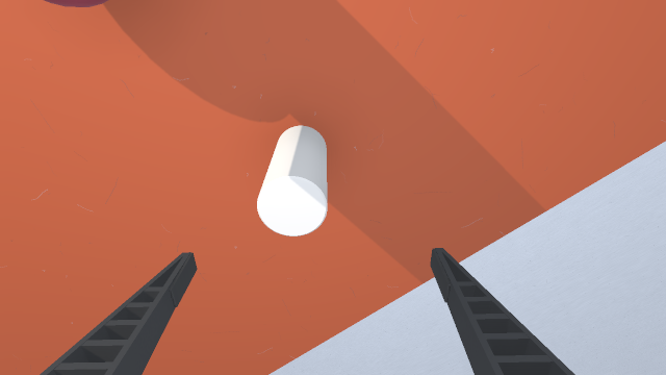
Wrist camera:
Input: Estimate the camera's range to the cylinder at pixel <296, 183>. (Unit: centimetres) Leave out the unit.
Output: 14.8
Input: Estimate the camera's range to the spot at pixel <428, 13>. (Unit: centimetres) Leave out the unit.
Output: 18.5
Input: Estimate the camera's range to the spot at pixel <194, 236>. (Unit: centimetres) Leave out the unit.
Output: 25.0
Input: Estimate the camera's range to the spot at pixel <548, 263>. (Unit: centimetres) Leave out the unit.
Output: 110.9
Input: Estimate the camera's range to the spot at pixel <553, 314>. (Unit: centimetres) Leave out the unit.
Output: 122.1
Input: Estimate the camera's range to the spot at pixel <588, 173>. (Unit: centimetres) Leave out the unit.
Output: 23.3
Input: Say whether the spot at pixel <35, 223> is located less than 50 cm from the camera that shot this. Write 1 for yes and 0 for no.
Output: 1
Input: i need the depth for the spot at pixel <96, 282>
(Unit: centimetres) Leave out the unit.
Output: 26.8
